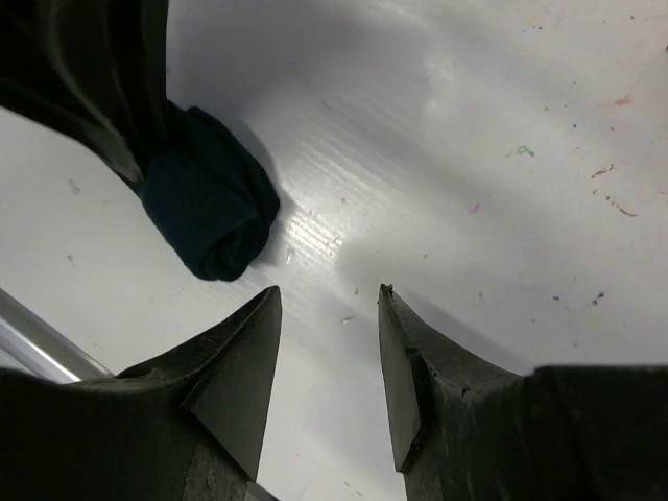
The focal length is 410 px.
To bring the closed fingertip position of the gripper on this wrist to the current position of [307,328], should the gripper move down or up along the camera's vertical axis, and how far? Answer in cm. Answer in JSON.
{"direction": "down", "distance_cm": 2.1}

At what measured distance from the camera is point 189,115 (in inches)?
7.20

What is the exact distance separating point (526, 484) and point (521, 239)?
15.2 cm

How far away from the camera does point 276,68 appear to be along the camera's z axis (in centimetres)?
18.8

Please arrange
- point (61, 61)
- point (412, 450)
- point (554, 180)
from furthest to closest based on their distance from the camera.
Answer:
point (554, 180) > point (61, 61) > point (412, 450)

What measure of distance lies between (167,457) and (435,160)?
152 millimetres

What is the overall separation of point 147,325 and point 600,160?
233 mm

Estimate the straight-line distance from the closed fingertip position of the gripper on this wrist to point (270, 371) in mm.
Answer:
33

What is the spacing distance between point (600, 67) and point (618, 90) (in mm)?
11

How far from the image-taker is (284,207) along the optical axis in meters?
0.197

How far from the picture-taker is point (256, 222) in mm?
181

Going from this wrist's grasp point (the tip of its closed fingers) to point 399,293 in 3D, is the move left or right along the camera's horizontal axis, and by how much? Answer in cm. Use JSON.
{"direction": "right", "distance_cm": 3.1}

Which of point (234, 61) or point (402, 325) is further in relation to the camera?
point (234, 61)

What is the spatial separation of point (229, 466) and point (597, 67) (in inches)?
7.31

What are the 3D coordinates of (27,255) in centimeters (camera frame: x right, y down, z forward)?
(-18.4, 0.4, 23.7)

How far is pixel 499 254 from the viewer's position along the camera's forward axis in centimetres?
17.7

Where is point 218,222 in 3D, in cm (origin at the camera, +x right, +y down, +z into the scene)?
(-5.2, -1.1, 17.1)

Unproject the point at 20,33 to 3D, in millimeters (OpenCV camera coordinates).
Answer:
(-92, -61, 116)

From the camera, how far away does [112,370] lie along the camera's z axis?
234mm

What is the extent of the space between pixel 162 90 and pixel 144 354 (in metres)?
0.146

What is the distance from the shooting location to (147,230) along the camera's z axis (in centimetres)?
21.6

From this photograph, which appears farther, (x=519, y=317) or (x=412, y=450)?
(x=519, y=317)

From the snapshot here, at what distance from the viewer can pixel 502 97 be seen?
6.63 inches

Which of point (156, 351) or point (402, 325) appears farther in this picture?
point (156, 351)

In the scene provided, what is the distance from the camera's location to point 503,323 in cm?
18.1

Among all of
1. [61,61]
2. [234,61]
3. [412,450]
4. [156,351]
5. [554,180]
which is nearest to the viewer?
[412,450]

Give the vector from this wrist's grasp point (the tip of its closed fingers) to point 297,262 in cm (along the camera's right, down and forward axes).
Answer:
(-1.6, -1.2, 5.0)
